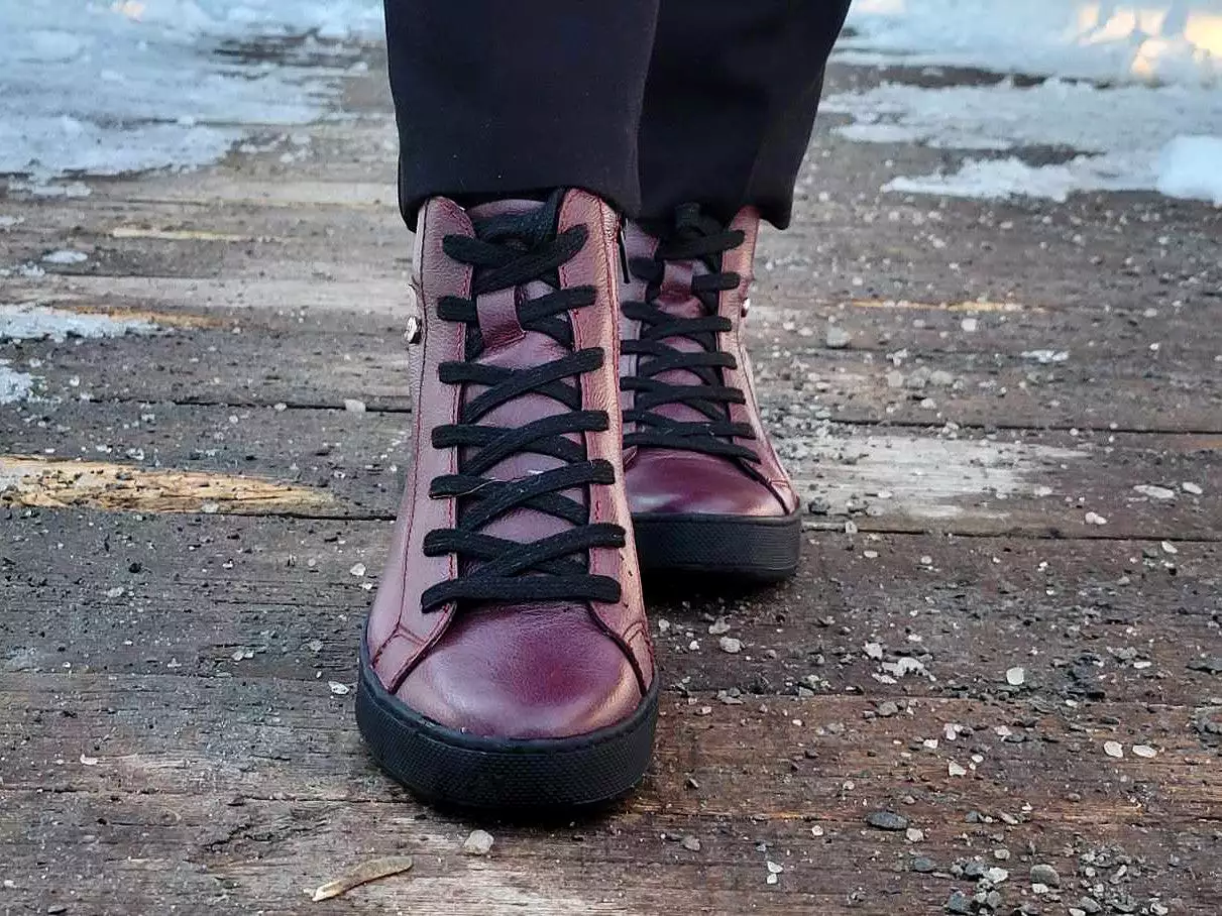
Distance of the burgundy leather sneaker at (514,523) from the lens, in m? That's 0.78 m.
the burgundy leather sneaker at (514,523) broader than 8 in no
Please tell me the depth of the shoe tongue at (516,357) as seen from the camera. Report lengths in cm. The camera is 80 cm from the shoe tongue at (516,357).
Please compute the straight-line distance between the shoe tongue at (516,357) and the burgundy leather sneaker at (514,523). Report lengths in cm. Looks like 7 cm.
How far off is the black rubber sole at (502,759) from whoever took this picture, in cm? 72 cm.
